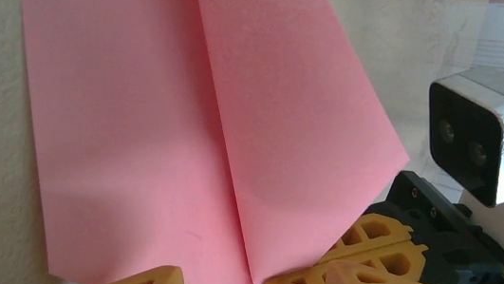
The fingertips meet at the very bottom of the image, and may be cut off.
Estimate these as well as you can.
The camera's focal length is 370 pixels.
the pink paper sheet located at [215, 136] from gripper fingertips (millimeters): 48
